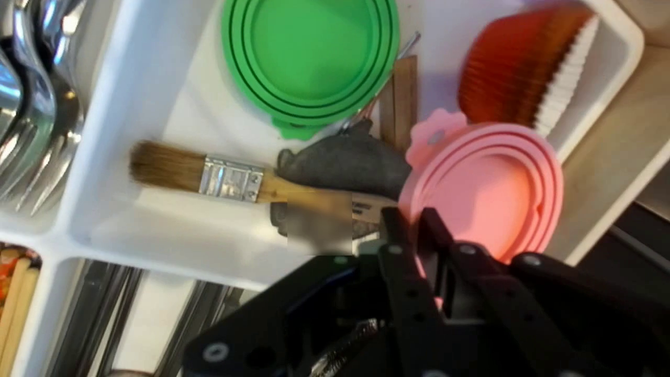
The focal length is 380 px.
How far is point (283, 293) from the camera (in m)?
0.10
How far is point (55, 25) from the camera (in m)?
0.16
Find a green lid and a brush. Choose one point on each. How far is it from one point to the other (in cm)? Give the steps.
Green lid: pixel (314, 47), depth: about 19.0 cm
Brush: pixel (230, 178), depth: about 20.9 cm
Gap in the image plane: about 8.0 cm
Depth gap = 20.9 - 19.0 = 1.9 cm
Distance = sqrt(gap in the image plane^2 + depth gap^2) = sqrt(8.0^2 + 1.9^2) = 8.2 cm
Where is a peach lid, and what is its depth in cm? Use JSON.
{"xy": [487, 193], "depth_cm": 17.5}
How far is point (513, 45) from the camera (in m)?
0.19
